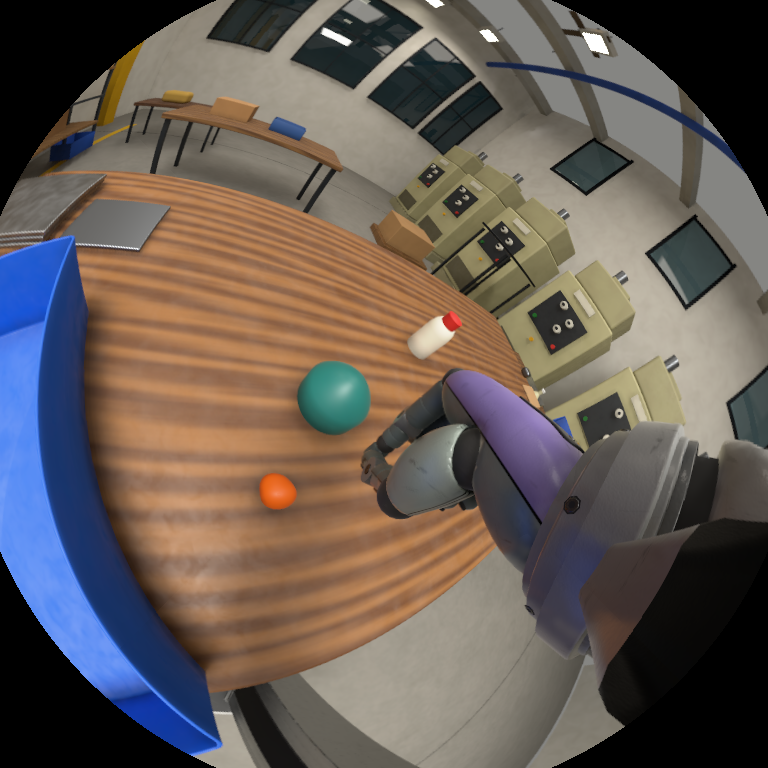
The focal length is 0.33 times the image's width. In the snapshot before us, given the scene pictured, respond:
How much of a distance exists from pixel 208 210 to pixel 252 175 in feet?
9.90

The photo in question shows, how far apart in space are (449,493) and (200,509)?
1.042 feet

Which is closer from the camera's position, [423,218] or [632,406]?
[632,406]

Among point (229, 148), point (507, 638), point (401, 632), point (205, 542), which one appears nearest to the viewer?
point (205, 542)

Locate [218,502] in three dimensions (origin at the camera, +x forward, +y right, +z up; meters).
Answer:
(0.251, -0.213, -0.152)

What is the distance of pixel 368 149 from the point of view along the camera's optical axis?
177.77 inches

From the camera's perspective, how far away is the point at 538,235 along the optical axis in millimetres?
2623

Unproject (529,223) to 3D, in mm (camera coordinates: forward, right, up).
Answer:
(2764, 2146, 2368)

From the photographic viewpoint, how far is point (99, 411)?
0.18 m

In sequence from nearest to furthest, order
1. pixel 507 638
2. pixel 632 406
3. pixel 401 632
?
pixel 401 632 < pixel 507 638 < pixel 632 406

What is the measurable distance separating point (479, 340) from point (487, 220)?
12.810 feet

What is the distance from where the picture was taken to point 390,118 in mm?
3737

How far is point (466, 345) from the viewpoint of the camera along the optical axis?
0.99m

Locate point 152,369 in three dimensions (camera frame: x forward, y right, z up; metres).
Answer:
(0.255, -0.334, 0.021)

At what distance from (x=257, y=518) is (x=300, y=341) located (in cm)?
32.2

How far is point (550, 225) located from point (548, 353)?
1.90m

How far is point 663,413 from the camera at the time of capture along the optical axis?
1.49 meters

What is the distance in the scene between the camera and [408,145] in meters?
4.55

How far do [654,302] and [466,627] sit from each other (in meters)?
4.97

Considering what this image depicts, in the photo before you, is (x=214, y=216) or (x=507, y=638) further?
(x=507, y=638)

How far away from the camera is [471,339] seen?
1071 millimetres

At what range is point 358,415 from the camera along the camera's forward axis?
0.40 metres

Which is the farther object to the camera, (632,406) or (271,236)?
(632,406)
